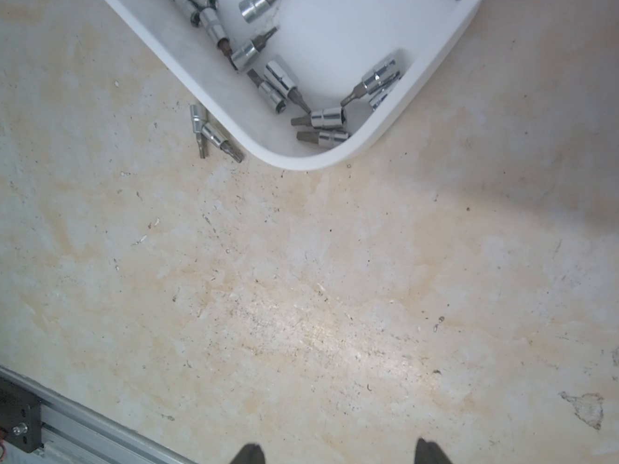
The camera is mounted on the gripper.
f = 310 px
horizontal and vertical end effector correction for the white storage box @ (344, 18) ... Right by 0.1cm, then up by 13.1cm.
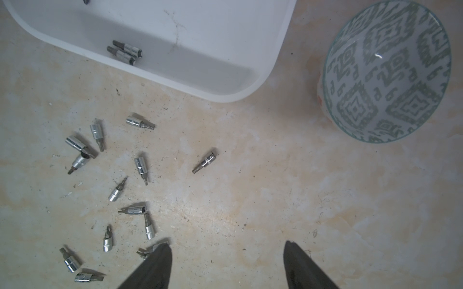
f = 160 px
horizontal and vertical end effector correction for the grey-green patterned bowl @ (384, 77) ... Right by 18.0cm, then up by 7.7cm.
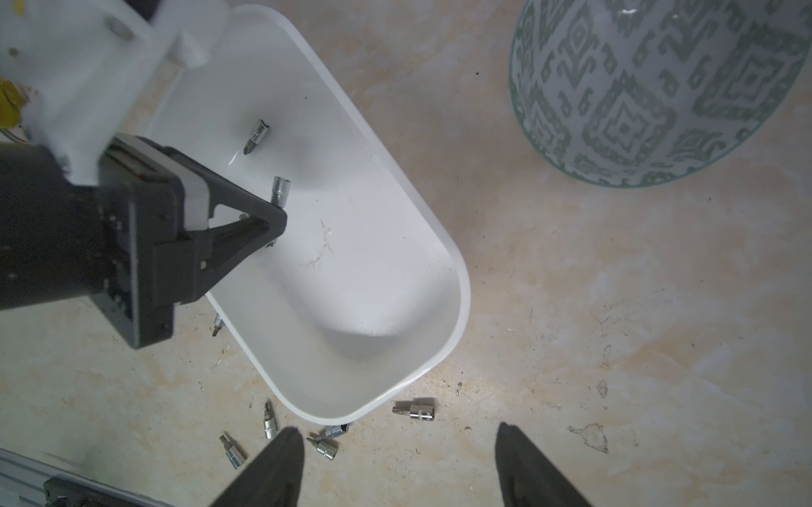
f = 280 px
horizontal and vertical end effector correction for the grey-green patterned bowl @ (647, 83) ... Right by 14.4cm, then up by 10.4cm.
